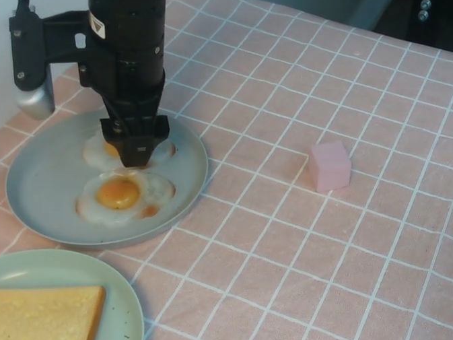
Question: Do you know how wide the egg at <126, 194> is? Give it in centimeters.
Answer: About 9.5 centimeters

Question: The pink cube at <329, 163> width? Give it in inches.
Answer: About 1.7 inches

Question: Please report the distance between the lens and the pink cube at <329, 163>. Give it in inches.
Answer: About 24.7 inches

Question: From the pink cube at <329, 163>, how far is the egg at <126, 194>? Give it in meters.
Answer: About 0.208 meters

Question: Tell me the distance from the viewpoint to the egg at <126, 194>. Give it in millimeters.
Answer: About 611 millimeters

